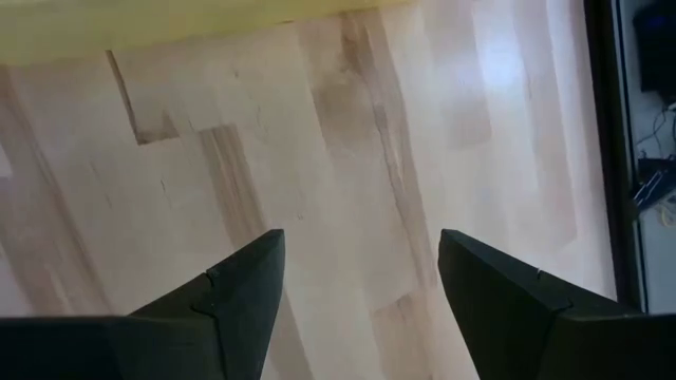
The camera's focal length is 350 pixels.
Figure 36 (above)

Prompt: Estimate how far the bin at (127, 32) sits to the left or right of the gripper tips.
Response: Something like 8.6cm left.

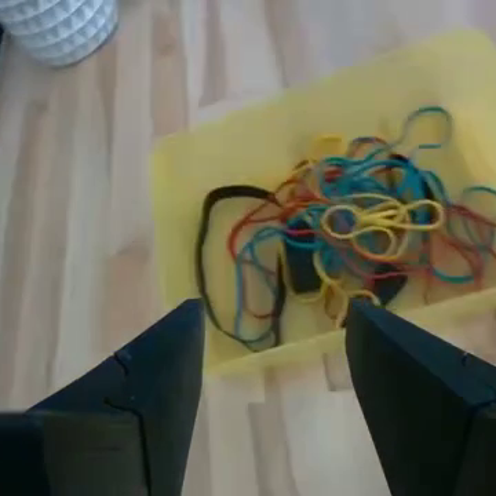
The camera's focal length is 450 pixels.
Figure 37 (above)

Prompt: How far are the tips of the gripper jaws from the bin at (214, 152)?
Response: I estimate 32.5cm.

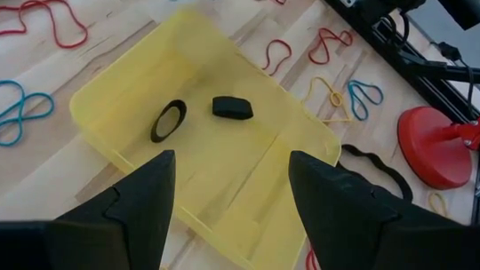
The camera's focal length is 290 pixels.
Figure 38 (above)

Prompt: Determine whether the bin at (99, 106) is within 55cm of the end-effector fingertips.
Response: yes

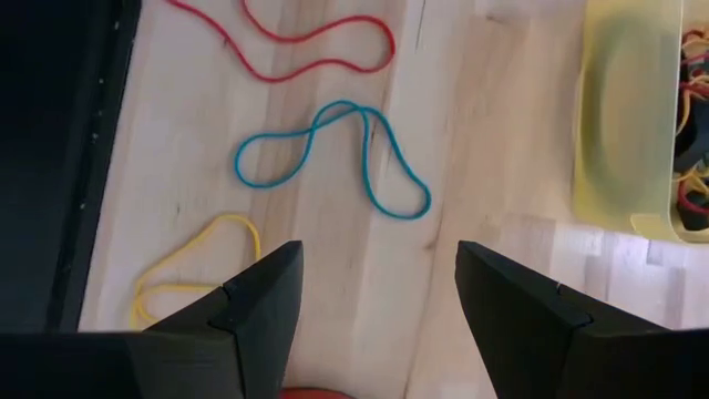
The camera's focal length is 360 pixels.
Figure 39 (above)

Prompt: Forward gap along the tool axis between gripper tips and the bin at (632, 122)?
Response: The bin at (632, 122): 12.2cm.

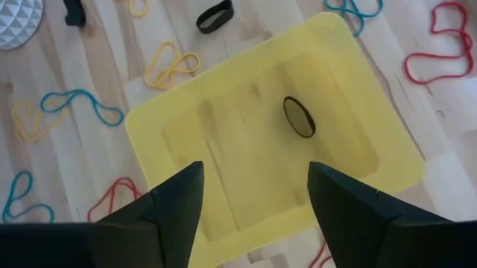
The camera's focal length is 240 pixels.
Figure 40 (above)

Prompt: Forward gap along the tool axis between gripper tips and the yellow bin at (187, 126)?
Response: Roughly 21.0cm ahead of the tips.

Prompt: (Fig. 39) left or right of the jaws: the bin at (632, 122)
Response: My answer: right.

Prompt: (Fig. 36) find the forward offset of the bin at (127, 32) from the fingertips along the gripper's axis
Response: 3.9cm or so.

